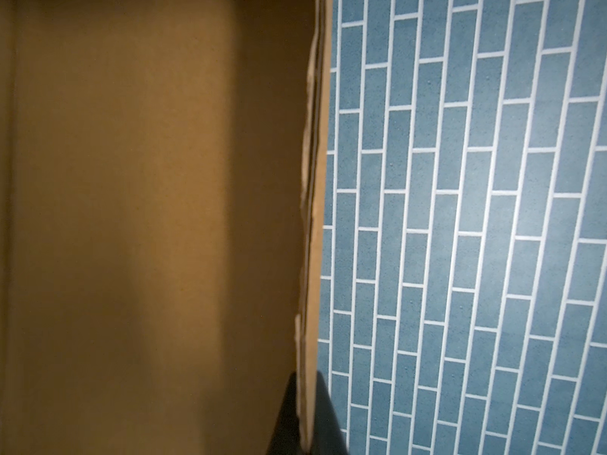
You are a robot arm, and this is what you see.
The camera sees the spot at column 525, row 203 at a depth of 402 millimeters.
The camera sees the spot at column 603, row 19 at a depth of 357 millimeters.
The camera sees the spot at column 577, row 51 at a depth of 367 millimeters.
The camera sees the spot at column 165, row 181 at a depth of 123 millimeters.
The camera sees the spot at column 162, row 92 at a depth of 120 millimeters.
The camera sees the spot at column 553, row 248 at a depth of 400 millimeters.
